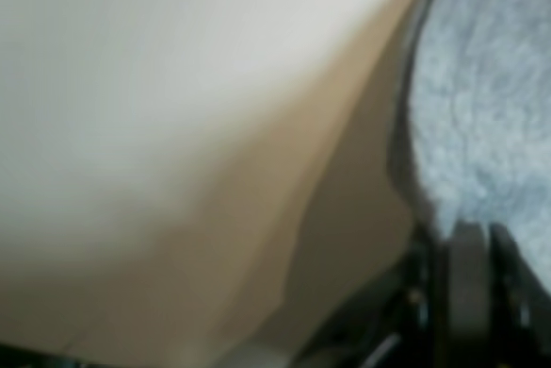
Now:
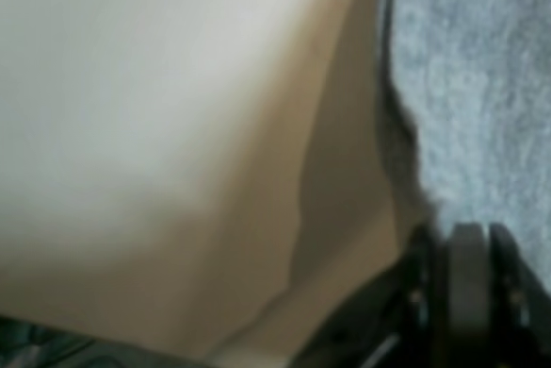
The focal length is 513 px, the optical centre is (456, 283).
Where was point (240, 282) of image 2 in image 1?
[292, 319]
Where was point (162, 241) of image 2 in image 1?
[222, 284]
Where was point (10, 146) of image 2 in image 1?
[90, 205]
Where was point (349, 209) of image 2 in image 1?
[388, 251]
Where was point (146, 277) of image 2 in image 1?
[208, 318]
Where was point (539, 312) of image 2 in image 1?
on the gripper
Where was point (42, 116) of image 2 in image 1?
[117, 178]
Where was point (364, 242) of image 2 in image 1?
hidden
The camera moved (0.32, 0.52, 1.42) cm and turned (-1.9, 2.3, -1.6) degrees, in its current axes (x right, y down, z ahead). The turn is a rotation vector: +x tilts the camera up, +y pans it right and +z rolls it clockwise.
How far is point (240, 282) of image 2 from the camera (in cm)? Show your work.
Same point in image 1: (292, 319)
Lens distortion: small
Corrected for the turn = (292, 319) rotated by (1.9, -2.3, 1.6) degrees = (269, 297)
Disparity in x = 269 - 240 = 29 px
Pixels from centre = 269 - 456 = -187 px
Depth = (focal length * move right - pixels from centre * move ahead) / disparity = (513 * 0.32 - (-187) * 1.42) / 29 = (164.16 - (-265.54)) / 29 = 429.7 / 29 = 14.8 cm
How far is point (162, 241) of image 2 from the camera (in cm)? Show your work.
Same point in image 1: (222, 284)
Lens distortion: small
Corrected for the turn = (222, 284) rotated by (1.9, -2.3, 1.6) degrees = (197, 260)
Disparity in x = 197 - 162 = 35 px
Pixels from centre = 197 - 456 = -259 px
Depth = (focal length * move right - pixels from centre * move ahead) / disparity = (513 * 0.32 - (-259) * 1.42) / 35 = (164.16 - (-367.78)) / 35 = 531.94 / 35 = 15.2 cm
